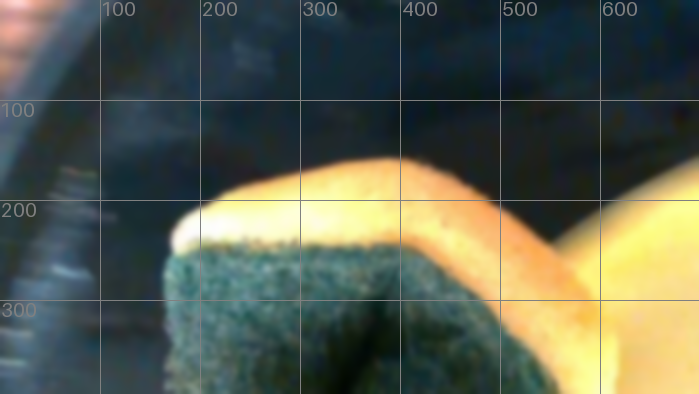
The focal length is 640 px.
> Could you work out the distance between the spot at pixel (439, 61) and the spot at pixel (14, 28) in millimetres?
They're about 121 mm apart.
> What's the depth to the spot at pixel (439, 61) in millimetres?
Around 127 mm.
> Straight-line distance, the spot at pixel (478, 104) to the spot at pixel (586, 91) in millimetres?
The distance is about 19 mm.
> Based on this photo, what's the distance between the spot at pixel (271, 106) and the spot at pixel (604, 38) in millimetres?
Straight line: 66 mm.
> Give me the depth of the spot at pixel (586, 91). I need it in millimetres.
117 mm or so.
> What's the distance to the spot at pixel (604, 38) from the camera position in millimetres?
117 mm.
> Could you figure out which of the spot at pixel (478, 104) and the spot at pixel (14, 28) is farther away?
The spot at pixel (14, 28), I'd say.
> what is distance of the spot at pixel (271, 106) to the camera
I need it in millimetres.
It's about 139 mm away.
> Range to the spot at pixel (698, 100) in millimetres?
About 110 mm from the camera.
